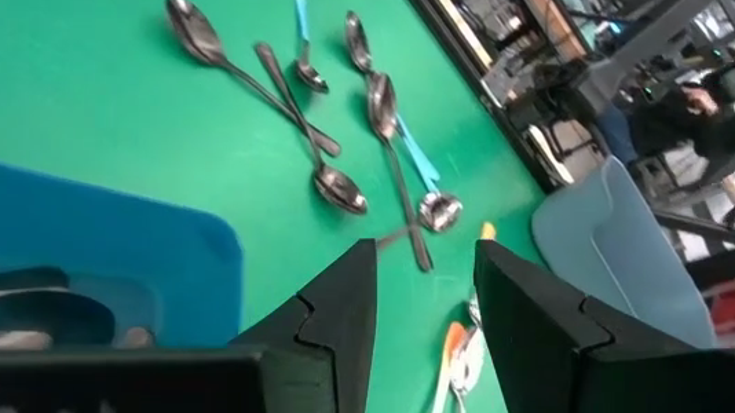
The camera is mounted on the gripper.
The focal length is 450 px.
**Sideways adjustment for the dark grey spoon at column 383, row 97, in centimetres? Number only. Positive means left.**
1.4

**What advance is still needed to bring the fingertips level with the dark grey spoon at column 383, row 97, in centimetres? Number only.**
35.0

